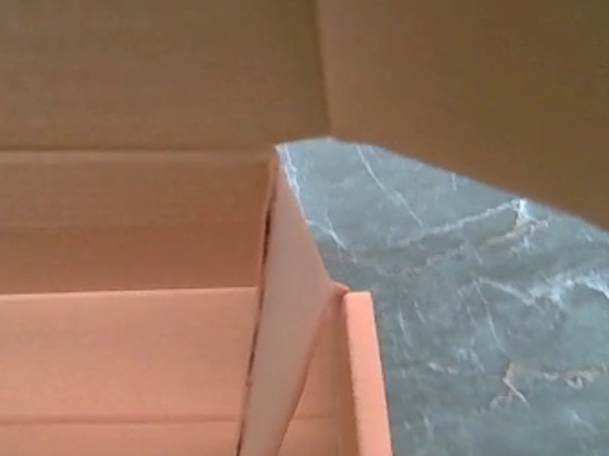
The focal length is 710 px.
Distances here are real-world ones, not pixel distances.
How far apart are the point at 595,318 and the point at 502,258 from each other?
1.12 inches

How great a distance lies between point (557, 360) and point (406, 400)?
1.52 inches

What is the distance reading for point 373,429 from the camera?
4.77 inches

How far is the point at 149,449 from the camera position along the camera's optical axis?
6.25 inches

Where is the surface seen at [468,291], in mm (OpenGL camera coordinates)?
(43, -17, -196)

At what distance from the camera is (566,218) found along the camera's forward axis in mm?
212

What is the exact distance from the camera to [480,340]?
0.18 metres

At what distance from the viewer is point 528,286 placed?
0.20m

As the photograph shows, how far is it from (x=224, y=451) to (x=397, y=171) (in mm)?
109

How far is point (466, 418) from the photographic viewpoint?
0.558 feet

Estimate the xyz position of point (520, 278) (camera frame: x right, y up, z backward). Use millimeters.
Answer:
(57, -14, -198)

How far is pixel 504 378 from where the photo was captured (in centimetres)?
17.7

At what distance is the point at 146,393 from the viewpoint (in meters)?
0.16

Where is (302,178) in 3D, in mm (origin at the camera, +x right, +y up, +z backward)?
(-1, 15, -231)

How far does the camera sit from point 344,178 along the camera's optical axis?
22.9 cm
